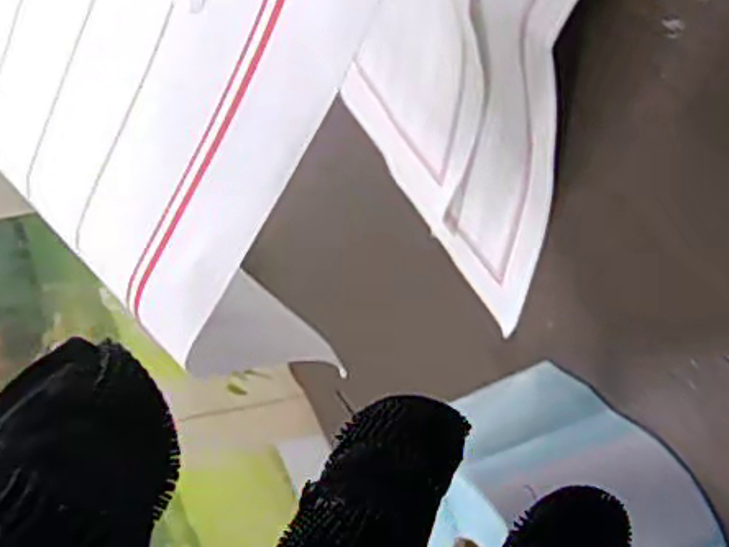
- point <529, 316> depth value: 327 millimeters
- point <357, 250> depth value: 478 millimeters
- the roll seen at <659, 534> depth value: 254 millimeters
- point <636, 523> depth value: 255 millimeters
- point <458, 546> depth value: 284 millimeters
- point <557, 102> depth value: 283 millimeters
